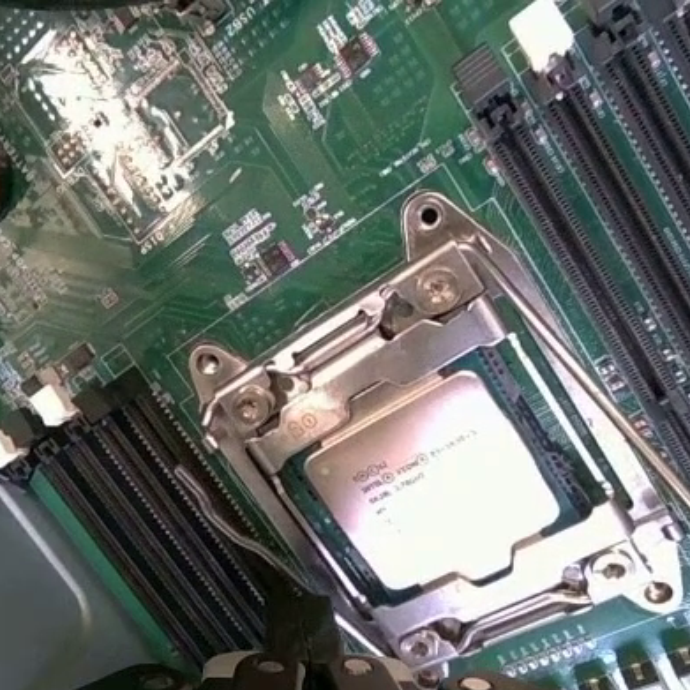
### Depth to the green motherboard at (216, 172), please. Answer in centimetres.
14.4

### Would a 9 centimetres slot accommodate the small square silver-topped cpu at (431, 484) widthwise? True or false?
true

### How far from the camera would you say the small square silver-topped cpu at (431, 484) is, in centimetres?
14.7

